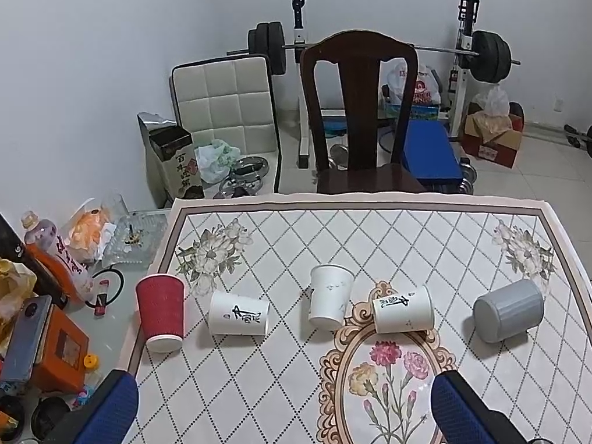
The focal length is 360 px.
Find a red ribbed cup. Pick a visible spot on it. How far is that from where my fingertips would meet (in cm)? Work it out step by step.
Where the fingertips would meet: pixel (281, 358), depth ≈ 13.1 cm
Red ribbed cup: pixel (161, 291), depth ≈ 54.4 cm
Ahead = object depth − fingertip depth = 54.4 − 13.1 = 41.3 cm
Right of the fingertips ≈ -19.1 cm
Down from the fingertips ≈ 0.7 cm
Total distance = √(ahead² + right² + down²) = √(41.3² + (-19.1)² + 0.7²) = 45.5 cm
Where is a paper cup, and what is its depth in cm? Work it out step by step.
Pixel: (332, 281)
Edges: (330, 329), (333, 265)
Span in pixels = √((333 − 330)² + (329 − 265)²) = 64 px
Actual span ≈ 9.8 cm
Distance from the camera = focal length × actual span ÷ span in pixels = 360 × 9.8 ÷ 64 = 55.1 cm
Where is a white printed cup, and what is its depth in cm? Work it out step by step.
Pixel: (232, 315)
Edges: (208, 312), (268, 314)
Span in pixels = √((268 − 208)² + (314 − 312)²) = 60 px
Actual span ≈ 8.8 cm
Distance from the camera = focal length × actual span ÷ span in pixels = 360 × 8.8 ÷ 60 = 52.8 cm
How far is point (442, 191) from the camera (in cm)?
161.2
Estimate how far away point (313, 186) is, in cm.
189.2
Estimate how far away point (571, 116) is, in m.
1.97
